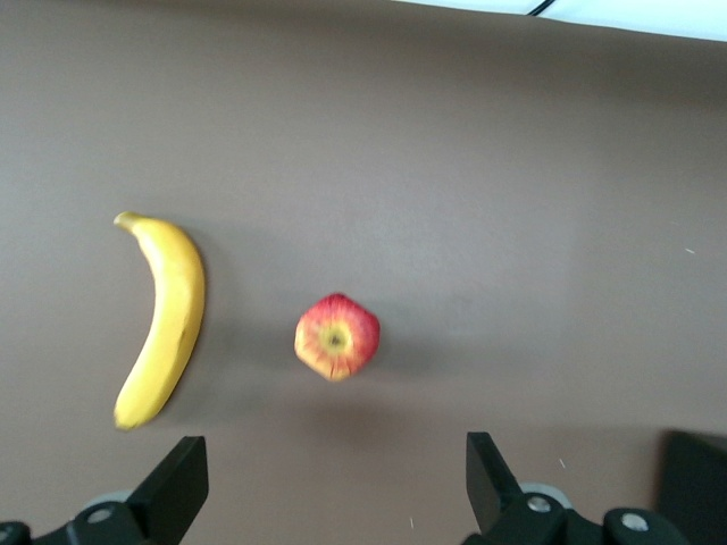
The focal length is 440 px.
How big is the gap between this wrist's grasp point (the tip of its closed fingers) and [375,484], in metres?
0.265

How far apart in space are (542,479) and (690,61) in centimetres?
40.1

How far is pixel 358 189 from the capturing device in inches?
15.74

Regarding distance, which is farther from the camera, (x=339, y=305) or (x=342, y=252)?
(x=342, y=252)

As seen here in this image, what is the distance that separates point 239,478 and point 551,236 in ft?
1.178

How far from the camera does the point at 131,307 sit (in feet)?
1.322

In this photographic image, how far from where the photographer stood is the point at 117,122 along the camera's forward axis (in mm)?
404

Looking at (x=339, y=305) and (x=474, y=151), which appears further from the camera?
(x=474, y=151)

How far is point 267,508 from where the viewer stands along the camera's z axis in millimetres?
398

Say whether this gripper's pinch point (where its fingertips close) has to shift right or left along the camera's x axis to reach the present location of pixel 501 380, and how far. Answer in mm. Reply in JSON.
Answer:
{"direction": "right", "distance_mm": 132}

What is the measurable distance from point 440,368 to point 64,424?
350 mm

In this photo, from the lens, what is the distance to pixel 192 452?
136 mm

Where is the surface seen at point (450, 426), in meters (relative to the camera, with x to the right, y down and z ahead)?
(0.075, 0.134, 0.396)

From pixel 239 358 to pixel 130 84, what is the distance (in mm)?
273

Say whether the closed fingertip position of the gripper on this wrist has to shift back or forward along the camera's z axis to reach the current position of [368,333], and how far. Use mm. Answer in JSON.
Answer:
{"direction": "forward", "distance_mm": 183}

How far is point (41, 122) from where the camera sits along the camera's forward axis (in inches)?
15.95

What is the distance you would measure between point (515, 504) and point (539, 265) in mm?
321

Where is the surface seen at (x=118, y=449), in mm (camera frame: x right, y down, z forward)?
(-229, 158, 402)

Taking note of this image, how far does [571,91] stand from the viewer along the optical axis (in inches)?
15.63

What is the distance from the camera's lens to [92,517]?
3.99 inches

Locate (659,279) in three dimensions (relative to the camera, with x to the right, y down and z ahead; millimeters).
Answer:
(264, 2, 394)

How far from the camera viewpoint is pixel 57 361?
403 mm

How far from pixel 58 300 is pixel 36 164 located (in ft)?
0.421

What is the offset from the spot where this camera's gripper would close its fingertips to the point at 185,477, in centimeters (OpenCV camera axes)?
(-4.4, -0.2, -3.2)
